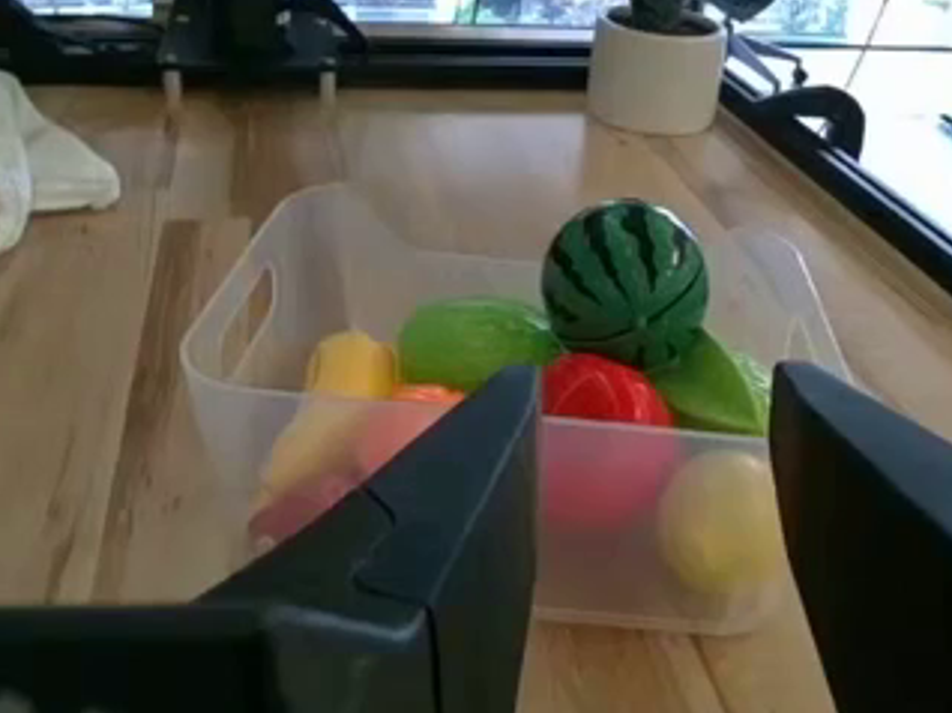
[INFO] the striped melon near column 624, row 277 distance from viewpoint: 13.4 inches.
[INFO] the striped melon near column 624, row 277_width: 2.3 inches.
